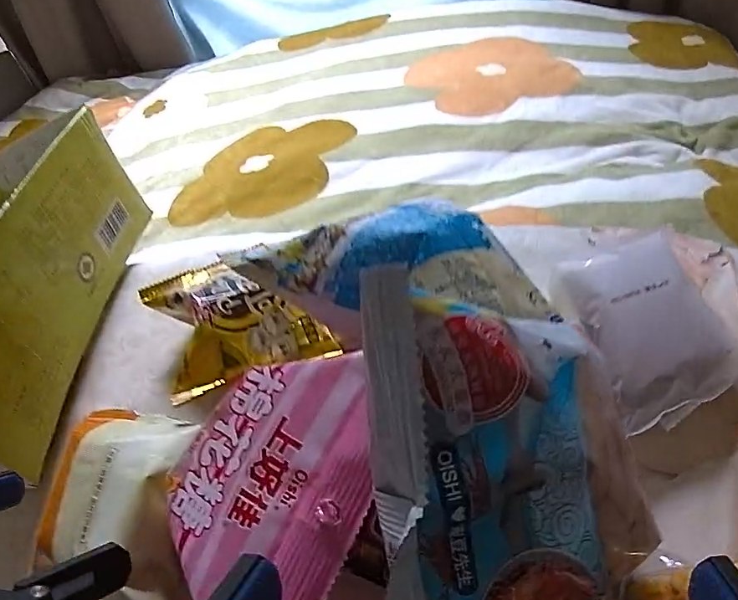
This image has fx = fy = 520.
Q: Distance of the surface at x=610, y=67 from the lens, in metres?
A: About 0.719 m from the camera.
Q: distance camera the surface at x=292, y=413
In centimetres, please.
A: About 15.6 cm from the camera.
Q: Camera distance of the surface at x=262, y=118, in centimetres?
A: Close to 84.8 cm.
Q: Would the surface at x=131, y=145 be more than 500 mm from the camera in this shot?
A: yep
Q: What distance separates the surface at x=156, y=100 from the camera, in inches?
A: About 41.1 in from the camera.
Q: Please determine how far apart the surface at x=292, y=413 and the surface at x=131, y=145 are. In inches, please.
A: The distance is about 39.2 in.
